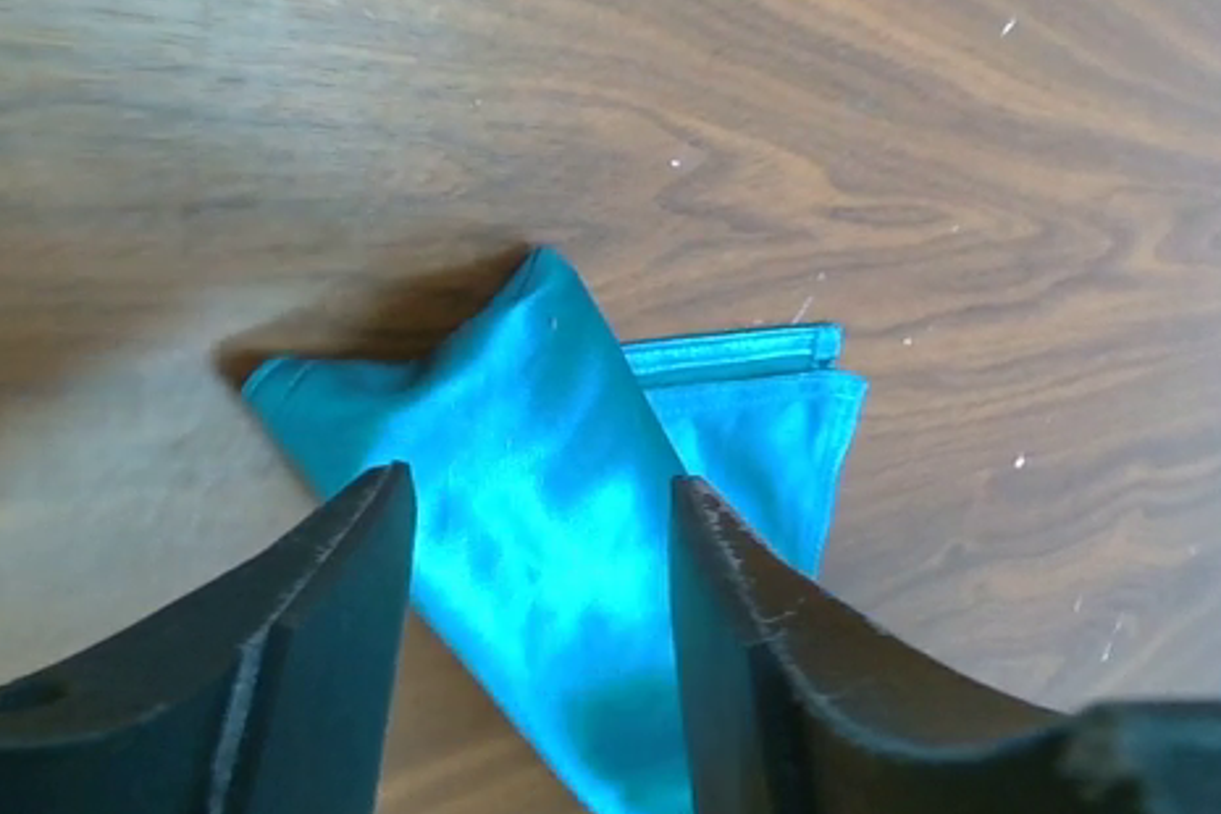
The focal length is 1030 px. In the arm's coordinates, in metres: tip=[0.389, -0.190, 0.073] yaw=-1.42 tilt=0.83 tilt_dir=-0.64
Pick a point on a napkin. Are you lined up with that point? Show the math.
Napkin: at (749, 450)
Going straight down, the gripper lands at: (359, 384)
Gap right in the picture ≈ 0.112 m
Gap up in the picture ≈ -0.044 m
Picture right, in the arm's axes = (cos(yaw), sin(yaw)) = (cos(-1.42), sin(-1.42)) = (0.150, -0.989)
Picture up, in the arm's axes = (-sin(yaw), cos(yaw)) = (0.989, 0.150)
Move = gap right × picture right + gap up × picture up = 0.112 × (0.150, -0.989) + (-0.044) × (0.989, 0.150) = (-0.027, -0.117) m
Goal = tip + move = (0.389, -0.190) + (-0.027, -0.117) = (0.362, -0.307) m
Length of the move = √((-0.027)² + (-0.117)²) = 0.120 m
Lined up (within 0.02 m)? 0.120 ≥ 0.02, so no
